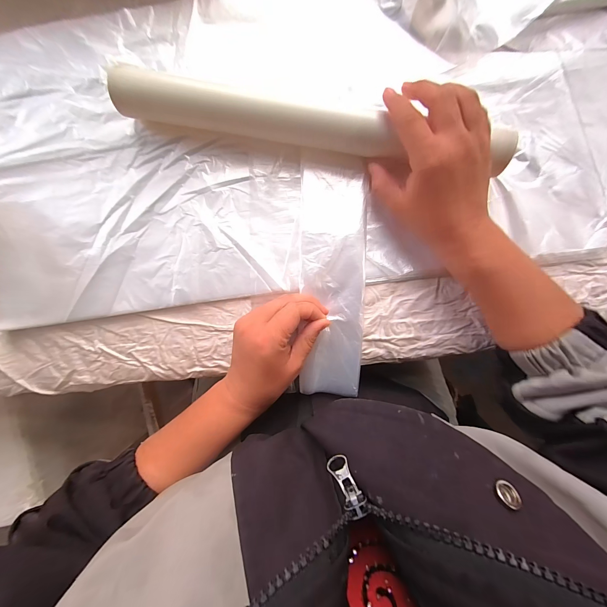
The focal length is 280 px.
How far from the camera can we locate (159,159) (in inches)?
11.20

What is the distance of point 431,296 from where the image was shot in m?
0.28

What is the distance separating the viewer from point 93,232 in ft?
0.94

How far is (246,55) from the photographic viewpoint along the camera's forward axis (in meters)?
0.29

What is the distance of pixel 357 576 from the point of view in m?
0.14

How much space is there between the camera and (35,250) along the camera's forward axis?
0.29m

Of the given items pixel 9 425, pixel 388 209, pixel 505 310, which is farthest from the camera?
pixel 9 425

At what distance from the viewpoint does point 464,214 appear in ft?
0.74

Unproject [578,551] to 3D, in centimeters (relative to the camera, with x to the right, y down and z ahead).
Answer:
(10.6, 9.6, 10.6)

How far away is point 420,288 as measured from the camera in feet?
0.92

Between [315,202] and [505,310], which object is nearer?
[505,310]

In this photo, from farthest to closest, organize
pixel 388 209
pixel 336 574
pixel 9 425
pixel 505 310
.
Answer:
1. pixel 9 425
2. pixel 388 209
3. pixel 505 310
4. pixel 336 574

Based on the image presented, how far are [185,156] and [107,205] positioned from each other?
0.10 m

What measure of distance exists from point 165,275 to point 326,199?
0.18 metres

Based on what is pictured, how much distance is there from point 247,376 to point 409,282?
7.21 inches

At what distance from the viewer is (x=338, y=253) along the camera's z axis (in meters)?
0.27

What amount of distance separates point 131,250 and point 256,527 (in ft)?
0.90

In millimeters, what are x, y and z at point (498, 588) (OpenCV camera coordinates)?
(64, 94, 91)

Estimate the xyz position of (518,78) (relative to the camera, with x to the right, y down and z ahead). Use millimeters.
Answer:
(203, -213, 260)

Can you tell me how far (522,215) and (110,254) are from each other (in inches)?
16.35

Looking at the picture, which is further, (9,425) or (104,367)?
(9,425)

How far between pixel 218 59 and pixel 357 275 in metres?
0.27

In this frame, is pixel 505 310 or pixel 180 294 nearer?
pixel 505 310
